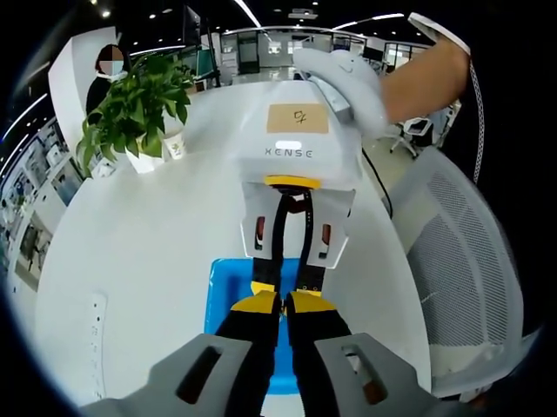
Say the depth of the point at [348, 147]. roughly 2.8 inches
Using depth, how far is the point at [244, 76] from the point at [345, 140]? roughly 213.0 inches
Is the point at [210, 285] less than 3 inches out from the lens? no
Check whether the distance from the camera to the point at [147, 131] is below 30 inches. yes
